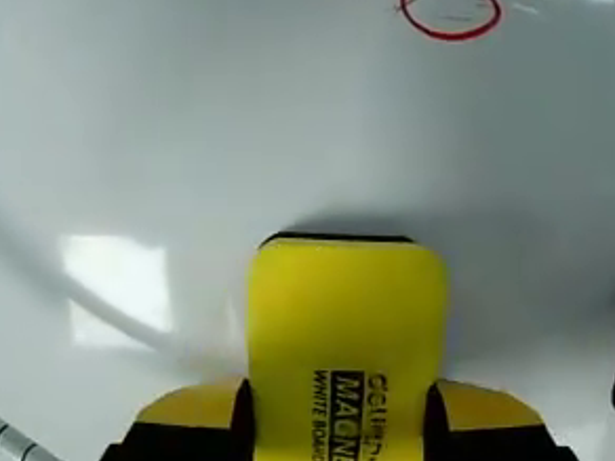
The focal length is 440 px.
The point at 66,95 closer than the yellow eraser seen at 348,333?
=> no
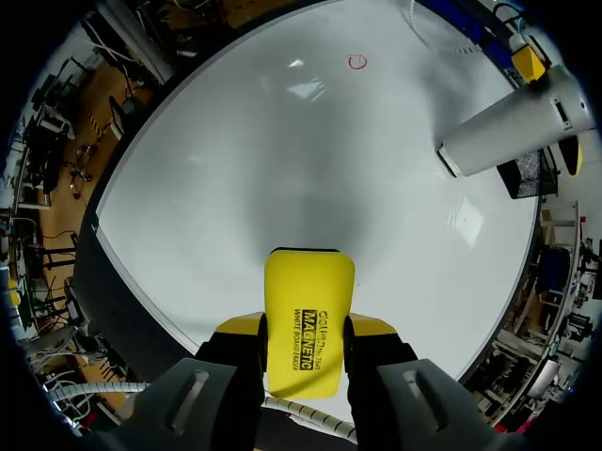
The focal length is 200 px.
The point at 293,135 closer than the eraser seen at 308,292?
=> no
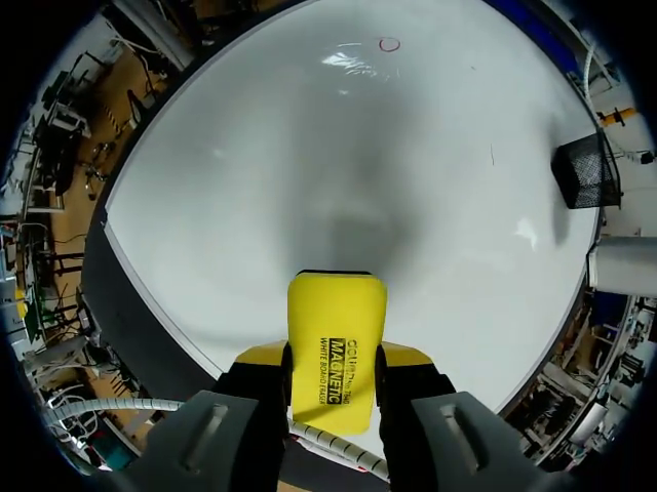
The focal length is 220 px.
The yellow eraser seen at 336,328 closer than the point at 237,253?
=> yes
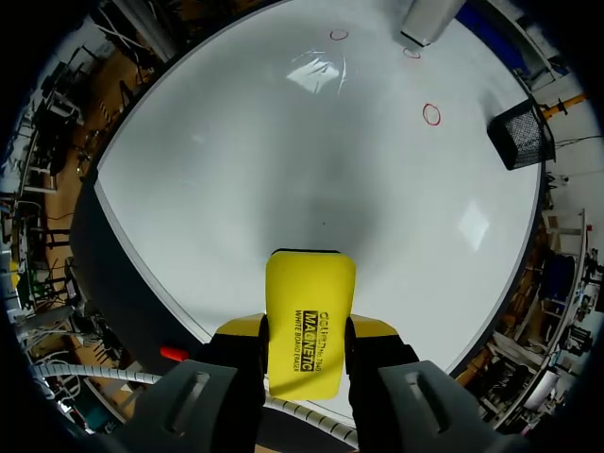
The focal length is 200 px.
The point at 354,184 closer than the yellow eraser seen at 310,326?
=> no
